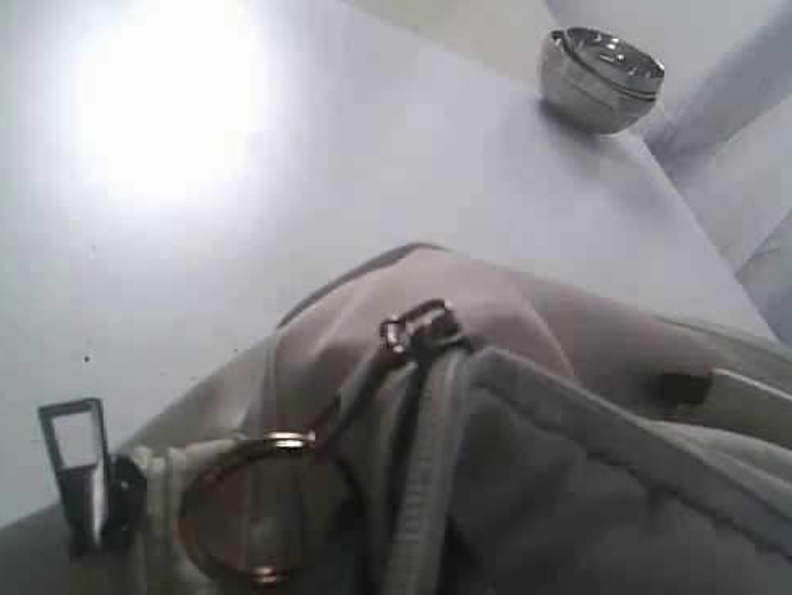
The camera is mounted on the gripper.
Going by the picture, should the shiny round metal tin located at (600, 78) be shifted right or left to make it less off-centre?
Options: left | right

left

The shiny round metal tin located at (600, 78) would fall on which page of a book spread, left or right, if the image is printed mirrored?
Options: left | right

left

